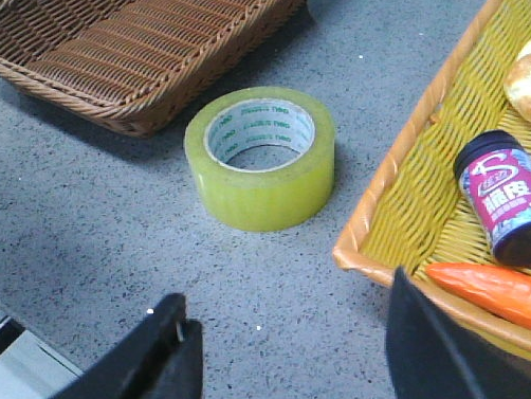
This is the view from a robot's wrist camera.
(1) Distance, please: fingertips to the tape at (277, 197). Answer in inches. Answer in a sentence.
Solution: The tape at (277, 197) lies roughly 9.5 in from the fingertips.
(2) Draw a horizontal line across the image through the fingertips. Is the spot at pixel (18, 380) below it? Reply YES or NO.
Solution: YES.
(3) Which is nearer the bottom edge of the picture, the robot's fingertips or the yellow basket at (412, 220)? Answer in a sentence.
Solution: The robot's fingertips are nearer the bottom of the picture than the yellow basket at (412, 220).
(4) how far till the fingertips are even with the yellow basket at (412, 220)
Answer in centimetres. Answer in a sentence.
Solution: Only counting the approach direction, the yellow basket at (412, 220) is forward of the fingertip plane by 20.6 cm.
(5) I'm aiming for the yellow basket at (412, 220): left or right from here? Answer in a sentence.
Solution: In this image, the yellow basket at (412, 220) sits on the gripper's right.
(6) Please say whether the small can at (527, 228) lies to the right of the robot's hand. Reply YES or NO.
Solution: YES
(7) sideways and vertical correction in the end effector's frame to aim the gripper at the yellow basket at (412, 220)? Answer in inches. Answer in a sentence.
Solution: To line the gripper up with the yellow basket at (412, 220) in its own frame, it should move 3.1 in right and 2.7 in down.
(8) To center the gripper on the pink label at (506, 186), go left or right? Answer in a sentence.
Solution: Horizontally, the pink label at (506, 186) is offset from the gripper to the right.
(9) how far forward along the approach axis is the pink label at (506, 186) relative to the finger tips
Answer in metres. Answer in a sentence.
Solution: Along the tool axis, the pink label at (506, 186) sits beyond the tool tip by 0.205 m.
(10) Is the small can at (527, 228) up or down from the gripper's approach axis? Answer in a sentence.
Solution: In the gripper's frame, pointing straight at the small can at (527, 228) requires the gripper to move down.
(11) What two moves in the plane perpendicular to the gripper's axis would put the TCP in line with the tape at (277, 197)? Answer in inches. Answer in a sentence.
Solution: The alignment correction needed for the tape at (277, 197) in the gripper's frame is 0.3 in left and 2.5 in down.
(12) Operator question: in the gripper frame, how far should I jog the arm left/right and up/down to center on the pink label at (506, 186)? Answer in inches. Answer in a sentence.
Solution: The alignment correction needed for the pink label at (506, 186) in the tool frame is 5.3 in right and 1.7 in down.
